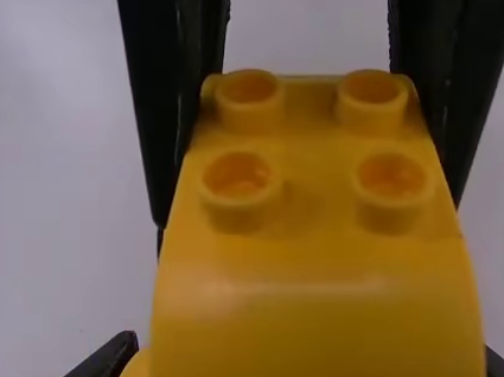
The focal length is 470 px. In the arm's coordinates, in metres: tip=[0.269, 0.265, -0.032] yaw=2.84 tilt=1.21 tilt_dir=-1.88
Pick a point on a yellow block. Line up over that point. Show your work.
Yellow block: at (318, 336)
Spot straight below the gripper: (293, 357)
Gap right in the image ≈ 0.002 m
Gap up in the image ≈ -0.019 m (measured parallel to the ground, though from here the point appears above the landing spot)
Image right, in the arm's axes = (cos(yaw), sin(yaw)) = (cos(2.84), sin(2.84)) = (-0.955, 0.297)
Image up, in the arm's axes = (-sin(yaw), cos(yaw)) = (-0.297, -0.955)
Move = gap right × image right + gap up × image up = 0.002 × (-0.955, 0.297) + (-0.019) × (-0.297, -0.955) = (0.004, 0.019) m
Target = tip + move = (0.269, 0.265) + (0.004, 0.019) = (0.273, 0.284) m
Distance to move = √(0.004² + 0.019²) = 0.019 m
Lined up already (within 0.02 m)? 0.019 < 0.02, so yes
